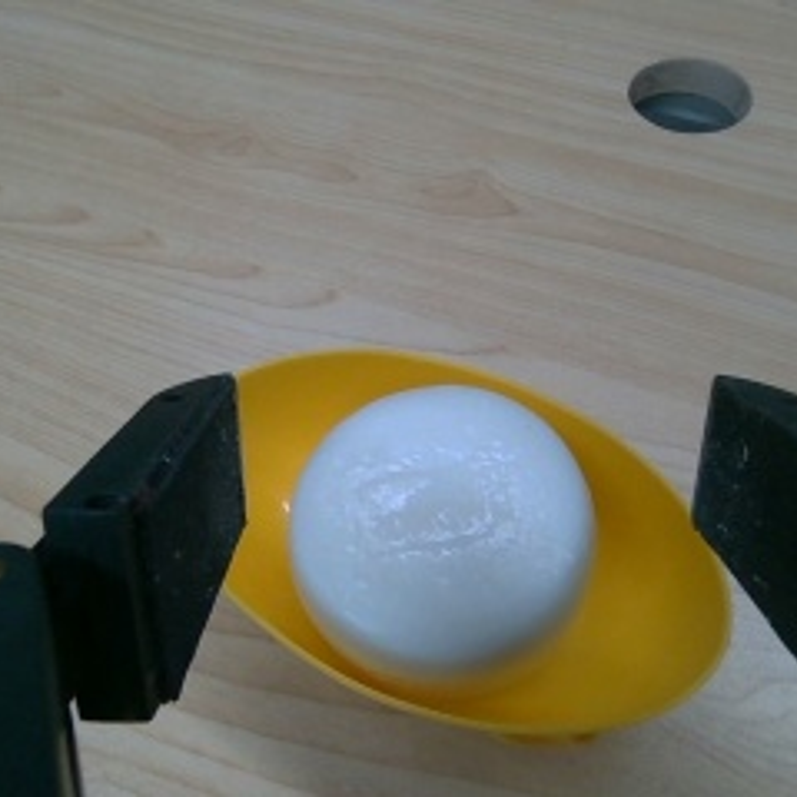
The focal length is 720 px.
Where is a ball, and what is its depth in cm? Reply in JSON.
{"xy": [449, 526], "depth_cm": 14.6}
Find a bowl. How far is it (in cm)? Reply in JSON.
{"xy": [662, 625], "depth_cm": 15.2}
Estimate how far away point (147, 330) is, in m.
0.262
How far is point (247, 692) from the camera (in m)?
0.193
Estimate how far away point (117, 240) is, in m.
0.288
